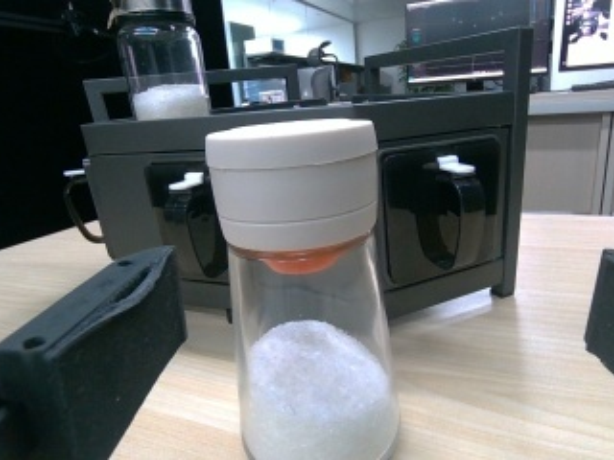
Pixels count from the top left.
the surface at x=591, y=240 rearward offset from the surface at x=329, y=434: 9.3 inches
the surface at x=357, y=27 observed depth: 147.9 inches
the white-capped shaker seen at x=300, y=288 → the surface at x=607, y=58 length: 82.1 inches
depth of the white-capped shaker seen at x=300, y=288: 5.2 inches
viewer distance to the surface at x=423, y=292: 10.1 inches
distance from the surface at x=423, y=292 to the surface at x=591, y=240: 9.6 inches
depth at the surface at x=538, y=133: 58.8 inches
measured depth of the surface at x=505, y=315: 10.5 inches
